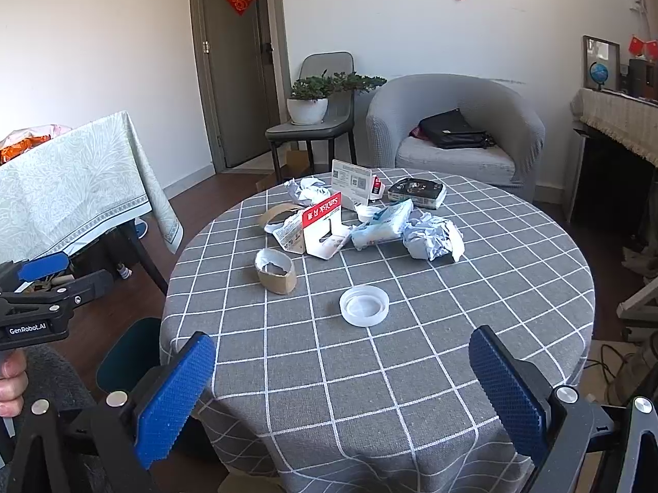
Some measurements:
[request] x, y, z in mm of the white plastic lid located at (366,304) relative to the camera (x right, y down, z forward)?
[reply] [21, 55, 261]
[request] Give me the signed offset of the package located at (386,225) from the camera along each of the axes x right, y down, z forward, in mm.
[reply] [44, -14, 307]
